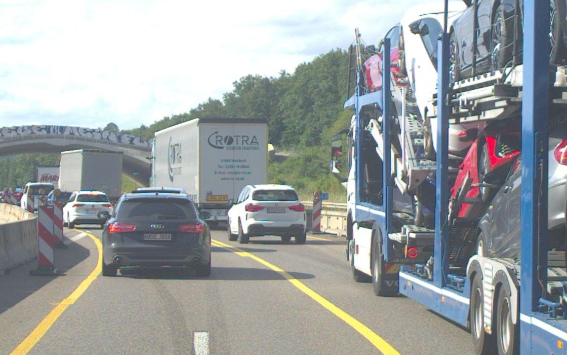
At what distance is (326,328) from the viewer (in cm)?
1862

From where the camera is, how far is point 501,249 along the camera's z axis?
17.7m

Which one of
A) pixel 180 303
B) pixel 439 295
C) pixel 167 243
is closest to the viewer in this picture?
pixel 439 295

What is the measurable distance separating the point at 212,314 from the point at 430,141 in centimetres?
399

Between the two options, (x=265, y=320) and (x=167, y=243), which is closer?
(x=265, y=320)

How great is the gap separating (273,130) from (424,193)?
133 feet

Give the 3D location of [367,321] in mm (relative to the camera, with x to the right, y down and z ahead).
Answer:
(955, 1619, 19654)

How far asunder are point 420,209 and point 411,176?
1107mm

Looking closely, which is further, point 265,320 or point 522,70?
point 265,320

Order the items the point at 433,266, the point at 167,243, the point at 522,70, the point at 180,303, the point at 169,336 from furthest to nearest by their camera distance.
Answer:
the point at 167,243, the point at 433,266, the point at 180,303, the point at 169,336, the point at 522,70

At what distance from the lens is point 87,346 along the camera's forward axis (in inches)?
645

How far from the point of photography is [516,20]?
16729mm

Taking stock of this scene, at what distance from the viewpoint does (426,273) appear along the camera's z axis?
21055 millimetres

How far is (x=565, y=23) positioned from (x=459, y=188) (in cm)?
522

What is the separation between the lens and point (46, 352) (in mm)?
15736

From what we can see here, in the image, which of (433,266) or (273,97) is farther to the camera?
(273,97)

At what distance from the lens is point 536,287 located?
1387cm

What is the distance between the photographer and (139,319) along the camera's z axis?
779 inches

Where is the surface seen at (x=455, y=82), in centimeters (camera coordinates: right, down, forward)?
(217, -118, 2199)

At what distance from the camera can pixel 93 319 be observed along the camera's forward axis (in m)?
19.8

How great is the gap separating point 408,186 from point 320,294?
247cm

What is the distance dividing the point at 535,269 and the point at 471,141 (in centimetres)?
721

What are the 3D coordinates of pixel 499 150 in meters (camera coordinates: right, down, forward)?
(2.26, -0.28, 18.25)
